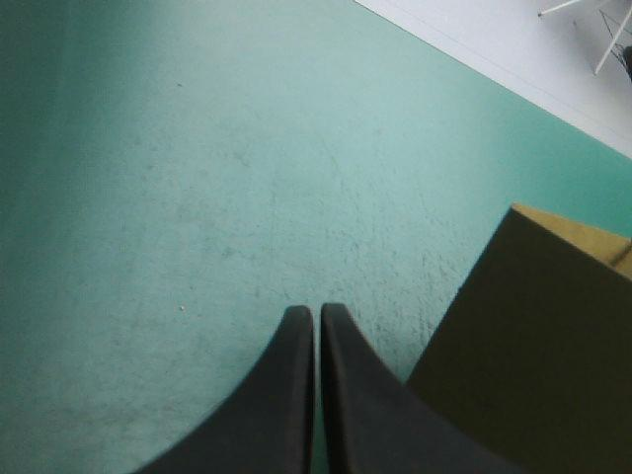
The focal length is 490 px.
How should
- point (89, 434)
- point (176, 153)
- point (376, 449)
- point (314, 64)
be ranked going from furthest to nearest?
point (314, 64) → point (176, 153) → point (89, 434) → point (376, 449)

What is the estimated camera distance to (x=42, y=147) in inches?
11.23

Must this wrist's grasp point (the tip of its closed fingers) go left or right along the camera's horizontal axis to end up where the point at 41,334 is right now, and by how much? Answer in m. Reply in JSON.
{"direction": "left", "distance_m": 0.134}

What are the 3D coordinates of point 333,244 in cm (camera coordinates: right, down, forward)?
(1.6, 2.4, 37.1)

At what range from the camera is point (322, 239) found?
14.48 inches

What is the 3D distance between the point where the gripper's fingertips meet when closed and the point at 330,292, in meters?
0.230

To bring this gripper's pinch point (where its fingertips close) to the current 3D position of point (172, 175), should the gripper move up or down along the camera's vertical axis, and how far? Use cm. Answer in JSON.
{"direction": "up", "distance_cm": 5.6}

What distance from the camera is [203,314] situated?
0.290 metres

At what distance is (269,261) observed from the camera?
13.09 inches

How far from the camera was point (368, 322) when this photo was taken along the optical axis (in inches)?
13.95

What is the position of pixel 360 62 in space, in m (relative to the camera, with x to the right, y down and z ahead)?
(0.051, -0.157, 0.511)

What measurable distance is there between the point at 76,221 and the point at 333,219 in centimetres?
18.3

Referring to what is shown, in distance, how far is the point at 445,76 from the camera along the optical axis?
59.7 cm

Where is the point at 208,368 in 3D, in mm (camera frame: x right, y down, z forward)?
(-58, 88, 277)

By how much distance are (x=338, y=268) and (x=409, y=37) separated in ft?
1.177

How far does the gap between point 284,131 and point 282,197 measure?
0.066 metres

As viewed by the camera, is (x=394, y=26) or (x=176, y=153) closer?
(x=176, y=153)

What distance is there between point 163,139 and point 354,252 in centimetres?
16.3

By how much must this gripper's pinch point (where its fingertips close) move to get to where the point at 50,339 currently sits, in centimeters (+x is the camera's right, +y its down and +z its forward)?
(-13.0, 3.1, 12.2)

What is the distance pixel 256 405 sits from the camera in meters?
0.075

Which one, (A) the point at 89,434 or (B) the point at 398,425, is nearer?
(B) the point at 398,425

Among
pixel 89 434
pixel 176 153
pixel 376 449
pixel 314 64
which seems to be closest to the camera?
pixel 376 449

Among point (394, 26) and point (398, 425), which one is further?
point (394, 26)

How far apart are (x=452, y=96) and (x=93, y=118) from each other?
1.366 ft

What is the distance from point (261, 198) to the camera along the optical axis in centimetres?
35.4

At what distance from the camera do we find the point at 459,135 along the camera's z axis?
1.803 ft

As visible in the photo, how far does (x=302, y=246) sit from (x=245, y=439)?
289 millimetres
